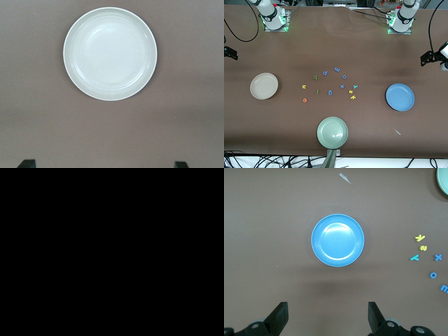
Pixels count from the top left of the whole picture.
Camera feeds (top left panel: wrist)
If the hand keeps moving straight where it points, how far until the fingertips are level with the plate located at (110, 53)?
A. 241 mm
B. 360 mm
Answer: B
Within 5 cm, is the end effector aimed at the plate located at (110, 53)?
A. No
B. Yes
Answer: A
